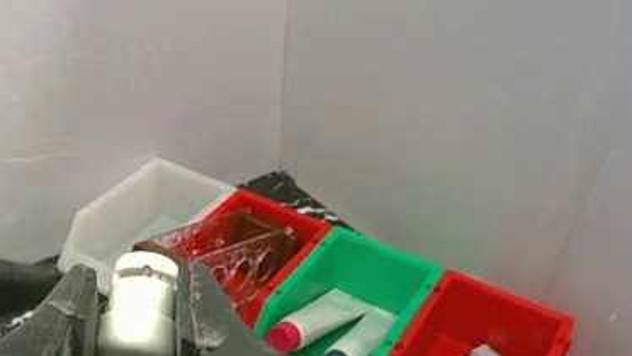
The point at [129, 305] and the point at [177, 112]: which of them is farther from the lens?
The point at [177, 112]

Is the point at [77, 353] less than 14 cm from the camera? Answer yes or no.
Yes

What's farther from the viewpoint: the point at [206, 321] or the point at [255, 44]?
The point at [255, 44]

